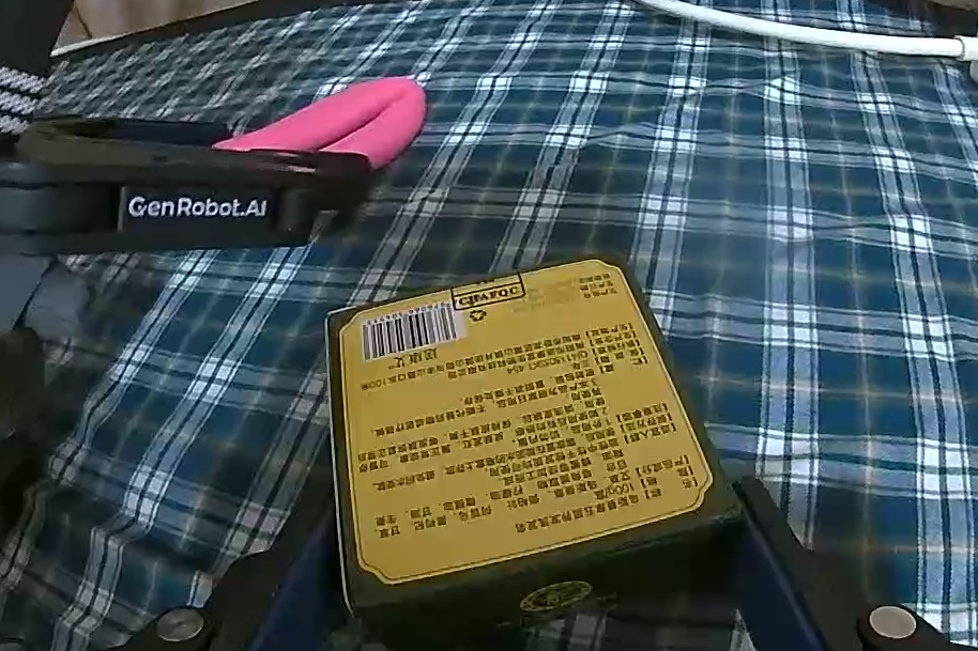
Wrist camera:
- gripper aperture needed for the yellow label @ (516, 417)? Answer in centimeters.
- Around 5.8 cm, I'd say.
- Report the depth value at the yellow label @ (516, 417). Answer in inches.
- 4.4 in, roughly.
